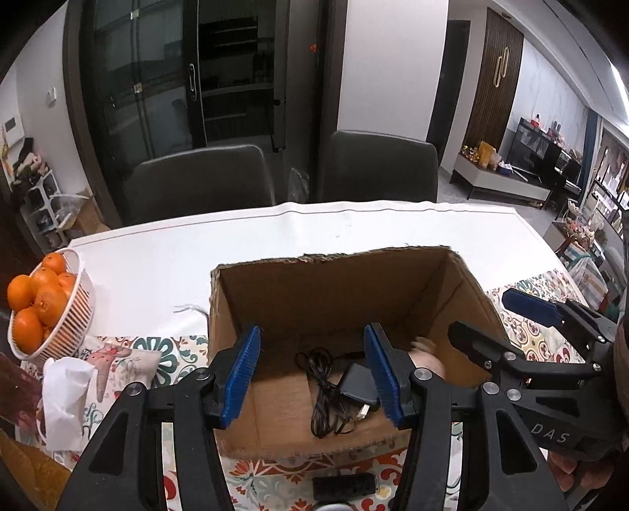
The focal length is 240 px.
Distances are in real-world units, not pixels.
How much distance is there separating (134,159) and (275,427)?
1592 millimetres

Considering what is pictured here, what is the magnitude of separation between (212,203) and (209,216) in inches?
2.65

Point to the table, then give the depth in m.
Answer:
(354, 231), 0.466 m

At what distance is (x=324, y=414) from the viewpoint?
0.227m

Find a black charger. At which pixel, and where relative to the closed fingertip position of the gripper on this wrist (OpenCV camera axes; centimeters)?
[355,383], offset (4.7, 8.9, 10.4)

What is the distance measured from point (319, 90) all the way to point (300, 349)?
4.343ft

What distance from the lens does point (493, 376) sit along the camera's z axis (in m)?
0.080

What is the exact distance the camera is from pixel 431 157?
0.649 m

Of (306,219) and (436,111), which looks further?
(436,111)

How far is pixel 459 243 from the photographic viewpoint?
1.521 feet

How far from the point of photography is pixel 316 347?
29.2 centimetres

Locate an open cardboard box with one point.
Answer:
[252, 310]

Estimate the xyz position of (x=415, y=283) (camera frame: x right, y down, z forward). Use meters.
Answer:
(0.115, 0.018, 0.251)

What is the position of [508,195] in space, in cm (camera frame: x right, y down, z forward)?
(236.7, -85.8, 208.9)

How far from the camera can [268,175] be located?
1.739 ft

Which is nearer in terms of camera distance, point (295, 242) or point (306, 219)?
point (295, 242)

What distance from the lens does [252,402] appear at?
0.760 ft

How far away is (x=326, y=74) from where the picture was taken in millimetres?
936

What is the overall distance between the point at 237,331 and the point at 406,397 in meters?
0.194

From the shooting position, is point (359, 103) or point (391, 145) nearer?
point (391, 145)
